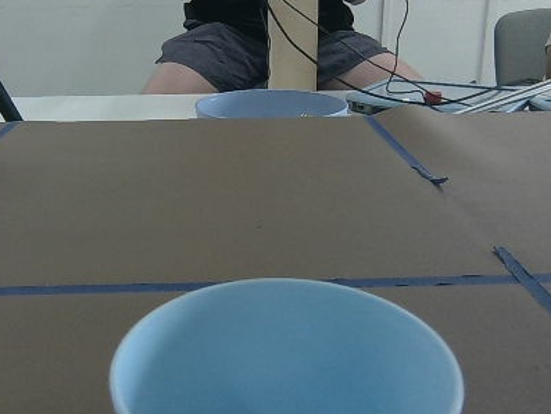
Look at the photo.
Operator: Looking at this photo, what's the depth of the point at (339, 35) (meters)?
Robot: 1.587 meters
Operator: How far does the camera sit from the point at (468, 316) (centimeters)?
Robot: 33.0 centimeters
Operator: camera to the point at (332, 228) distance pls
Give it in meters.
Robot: 0.434 meters
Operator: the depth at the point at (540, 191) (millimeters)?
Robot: 507 millimeters
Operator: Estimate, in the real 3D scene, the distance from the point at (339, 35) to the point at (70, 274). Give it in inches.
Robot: 52.4 inches
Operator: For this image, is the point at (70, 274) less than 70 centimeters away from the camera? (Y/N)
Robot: Y
